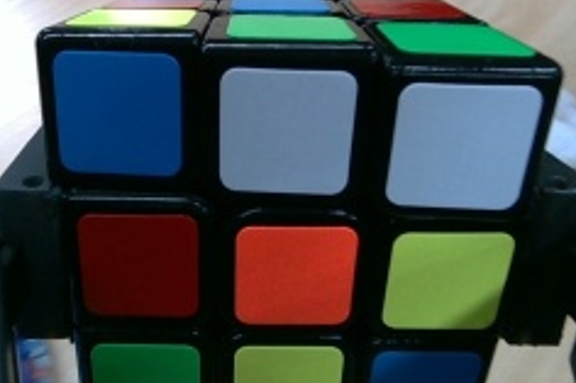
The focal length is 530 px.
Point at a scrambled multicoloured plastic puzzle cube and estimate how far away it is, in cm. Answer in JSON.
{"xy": [296, 128], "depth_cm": 6.5}
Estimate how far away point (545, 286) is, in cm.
7.4
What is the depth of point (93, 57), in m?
0.065
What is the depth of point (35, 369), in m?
0.158
